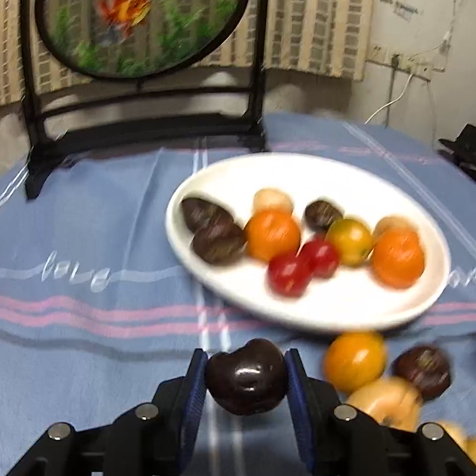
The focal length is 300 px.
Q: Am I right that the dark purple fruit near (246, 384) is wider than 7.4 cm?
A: no
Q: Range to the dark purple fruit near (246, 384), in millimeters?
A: approximately 104 mm
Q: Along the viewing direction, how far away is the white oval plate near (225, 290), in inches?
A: approximately 6.9 in
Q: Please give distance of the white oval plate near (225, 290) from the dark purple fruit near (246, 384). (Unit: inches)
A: approximately 3.2 in
